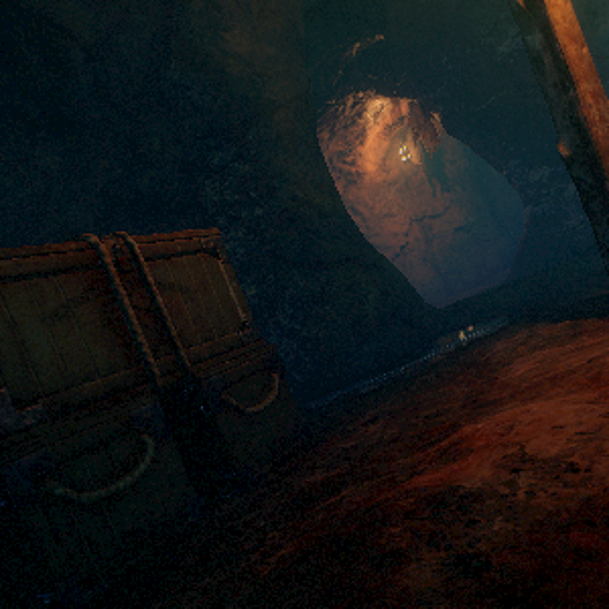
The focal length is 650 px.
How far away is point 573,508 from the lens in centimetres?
185

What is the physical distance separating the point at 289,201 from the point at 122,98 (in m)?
2.22

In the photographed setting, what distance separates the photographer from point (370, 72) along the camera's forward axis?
43.1 feet

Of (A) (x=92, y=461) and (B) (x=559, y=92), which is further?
(B) (x=559, y=92)

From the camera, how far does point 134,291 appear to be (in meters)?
4.01

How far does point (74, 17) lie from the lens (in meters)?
7.39

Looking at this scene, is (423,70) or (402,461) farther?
(423,70)

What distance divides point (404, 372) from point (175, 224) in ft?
12.8

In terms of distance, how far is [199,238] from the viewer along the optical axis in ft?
15.1

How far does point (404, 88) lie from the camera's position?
13.5m

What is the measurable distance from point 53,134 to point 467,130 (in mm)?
8317

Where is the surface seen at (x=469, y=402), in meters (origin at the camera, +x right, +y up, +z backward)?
(1.05, -0.62, -3.96)

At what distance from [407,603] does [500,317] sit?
22.9 feet

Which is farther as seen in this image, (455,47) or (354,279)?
(455,47)

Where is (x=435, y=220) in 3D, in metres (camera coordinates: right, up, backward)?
(3.89, 2.44, -18.72)

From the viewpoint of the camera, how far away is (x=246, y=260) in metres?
8.51

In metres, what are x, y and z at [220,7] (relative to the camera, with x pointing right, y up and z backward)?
(-0.89, 3.38, -7.87)

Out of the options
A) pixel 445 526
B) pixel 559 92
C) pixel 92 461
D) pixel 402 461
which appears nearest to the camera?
pixel 445 526

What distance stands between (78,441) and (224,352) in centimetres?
125

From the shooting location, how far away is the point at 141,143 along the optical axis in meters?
8.54

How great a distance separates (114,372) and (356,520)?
1892 millimetres

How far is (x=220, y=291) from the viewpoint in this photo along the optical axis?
4620mm

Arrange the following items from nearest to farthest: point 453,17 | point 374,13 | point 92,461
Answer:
point 92,461 < point 374,13 < point 453,17
